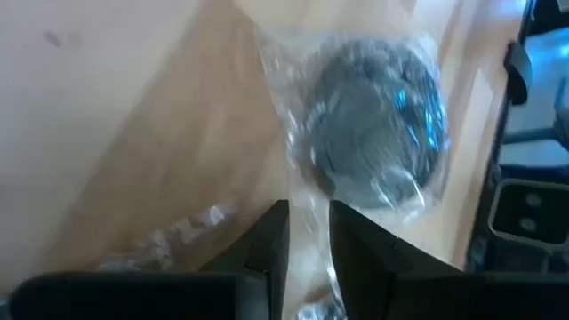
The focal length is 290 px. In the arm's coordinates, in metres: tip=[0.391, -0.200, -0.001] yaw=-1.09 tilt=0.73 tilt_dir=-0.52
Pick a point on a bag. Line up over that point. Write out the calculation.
Bag: at (373, 133)
Spot straight below the gripper: (301, 210)
Error right in the image ≈ 0.038 m
Error up in the image ≈ 0.033 m
Image right, in the arm's axes = (cos(yaw), sin(yaw)) = (cos(-1.09), sin(-1.09)) = (0.462, -0.887)
Image up, in the arm's axes = (-sin(yaw), cos(yaw)) = (0.887, 0.462)
Move = error right × image right + error up × image up = 0.038 × (0.462, -0.887) + 0.033 × (0.887, 0.462) = (0.047, -0.018) m
New position = tip + move = (0.391, -0.200) + (0.047, -0.018) = (0.438, -0.218) m
Distance to move = √(0.047² + (-0.018)²) = 0.050 m
Lined up already (within 0.02 m)? 0.050 ≥ 0.02, so no
